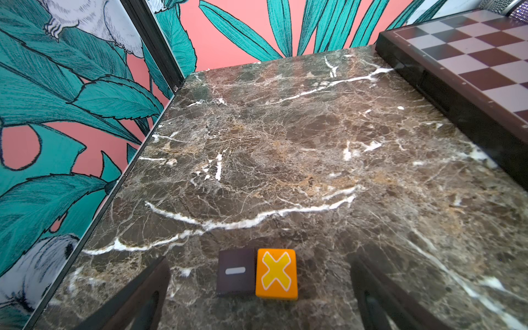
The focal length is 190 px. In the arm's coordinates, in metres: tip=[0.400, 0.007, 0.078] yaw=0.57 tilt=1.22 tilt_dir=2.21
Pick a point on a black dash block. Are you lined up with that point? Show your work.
Black dash block: pixel (235, 272)
Where the gripper would land if it went straight down: (271, 284)
Error right in the image ~ -0.027 m
Error up in the image ~ 0.009 m
Image right, in the arm's axes = (cos(yaw), sin(yaw)) = (cos(0.57), sin(0.57)) = (0.842, 0.540)
Image up, in the arm's axes = (-sin(yaw), cos(yaw)) = (-0.540, 0.842)
Move = error right * image right + error up * image up = -0.027 * (0.842, 0.540) + 0.009 * (-0.540, 0.842) = (-0.028, -0.007) m
Goal = tip + move = (0.400, 0.007) + (-0.028, -0.007) = (0.372, 0.000) m
Distance to move = sqrt((-0.028)**2 + (-0.007)**2) = 0.029 m
Lined up (within 0.02 m)? 0.029 >= 0.02, so no
